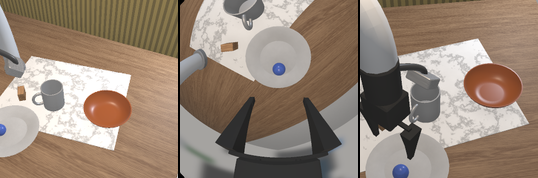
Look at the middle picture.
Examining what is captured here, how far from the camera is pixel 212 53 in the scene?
0.236m

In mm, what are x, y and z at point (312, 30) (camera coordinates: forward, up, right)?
(172, 180, 125)

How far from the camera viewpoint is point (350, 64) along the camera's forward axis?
0.671 ft

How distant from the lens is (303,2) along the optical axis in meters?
0.119

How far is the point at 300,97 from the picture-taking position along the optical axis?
333 millimetres

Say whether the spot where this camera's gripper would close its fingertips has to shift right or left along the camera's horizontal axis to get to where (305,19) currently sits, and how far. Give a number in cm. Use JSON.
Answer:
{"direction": "right", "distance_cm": 8.0}

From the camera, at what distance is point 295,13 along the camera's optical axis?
0.486 feet

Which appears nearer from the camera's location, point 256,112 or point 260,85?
point 260,85

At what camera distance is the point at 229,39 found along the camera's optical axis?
209 mm

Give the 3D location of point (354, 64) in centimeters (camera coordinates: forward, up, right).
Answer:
(19.9, 11.3, 37.8)

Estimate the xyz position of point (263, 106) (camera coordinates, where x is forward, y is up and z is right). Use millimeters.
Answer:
(384, -86, -27)

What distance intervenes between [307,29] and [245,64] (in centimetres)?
22.9

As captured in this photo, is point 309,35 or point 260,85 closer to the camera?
point 309,35

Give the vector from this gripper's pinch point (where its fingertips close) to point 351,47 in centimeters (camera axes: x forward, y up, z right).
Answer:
(1.9, 18.7, 29.8)

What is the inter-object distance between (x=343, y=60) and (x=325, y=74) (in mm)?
105

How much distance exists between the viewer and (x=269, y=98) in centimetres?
34.8

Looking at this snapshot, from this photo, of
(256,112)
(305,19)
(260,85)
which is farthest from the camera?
(256,112)

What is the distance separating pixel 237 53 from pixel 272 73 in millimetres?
137

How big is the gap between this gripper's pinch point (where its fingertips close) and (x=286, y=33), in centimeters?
17.6

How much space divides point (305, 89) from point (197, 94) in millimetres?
626

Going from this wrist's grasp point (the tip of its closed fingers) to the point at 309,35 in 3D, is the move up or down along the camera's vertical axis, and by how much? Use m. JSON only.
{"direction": "up", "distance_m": 0.183}

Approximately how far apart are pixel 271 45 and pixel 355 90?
2.391 metres

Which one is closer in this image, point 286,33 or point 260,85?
point 286,33

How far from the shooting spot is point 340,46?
0.583ft

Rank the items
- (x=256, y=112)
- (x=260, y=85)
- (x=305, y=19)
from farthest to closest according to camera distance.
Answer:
1. (x=256, y=112)
2. (x=260, y=85)
3. (x=305, y=19)

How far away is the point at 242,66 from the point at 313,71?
256 mm

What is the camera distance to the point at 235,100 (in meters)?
0.376
